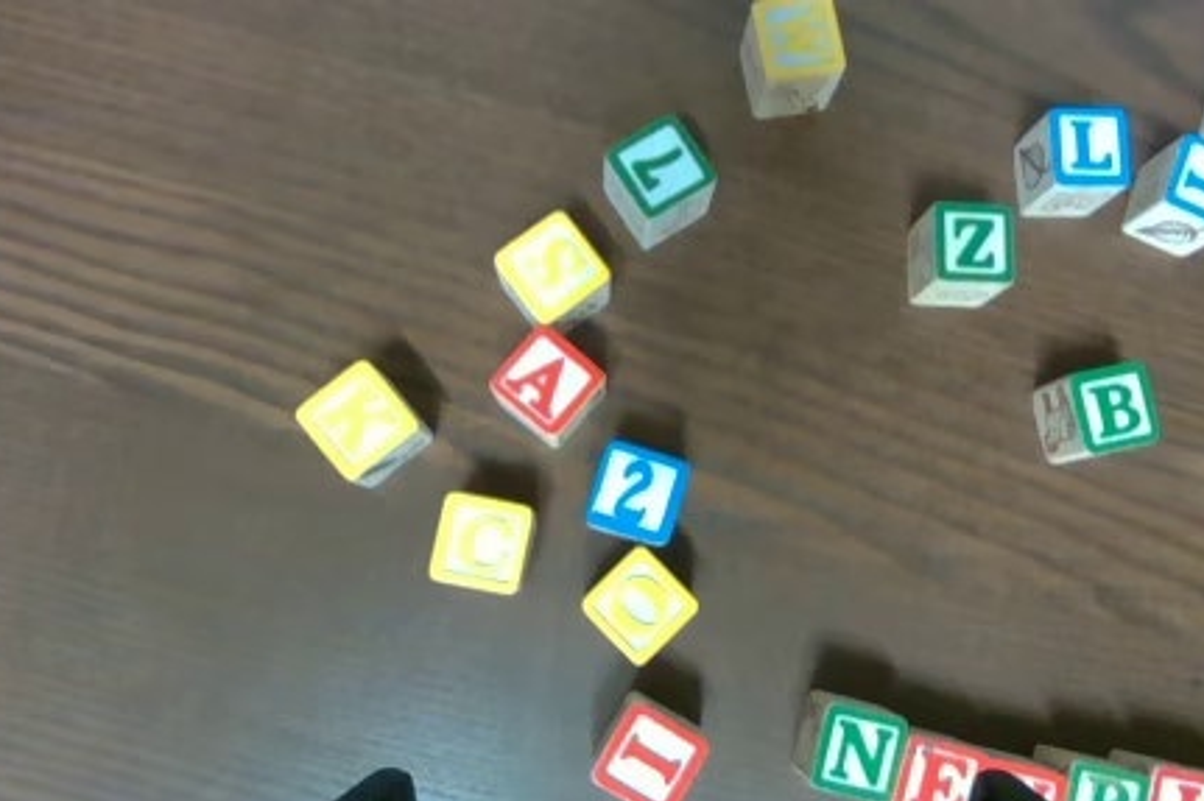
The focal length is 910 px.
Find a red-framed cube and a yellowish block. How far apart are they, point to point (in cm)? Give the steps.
Red-framed cube: pixel (548, 386), depth ~ 30.9 cm
Yellowish block: pixel (554, 274), depth ~ 31.2 cm
Difference across the image ~ 3.9 cm
Depth difference = 31.2 - 30.9 = 0.3 cm
Straight-line distance = sqrt(difference across the image**2 + depth difference**2) = sqrt(3.9**2 + 0.3**2) = 3.9 cm
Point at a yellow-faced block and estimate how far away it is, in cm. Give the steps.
Position in the image: (641, 604)
Edges: (608, 574), (672, 638)
Size in pixels = sqrt((672 - 608)**2 + (638 - 574)**2) = 91 px
Physical size ~ 3.0 cm
Distance from the camera = focal length * physical size / size in pixels = 910 * 3.0 / 91 = 30.0 cm
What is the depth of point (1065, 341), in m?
0.360
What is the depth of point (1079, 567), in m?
0.353
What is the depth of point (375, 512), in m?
0.330
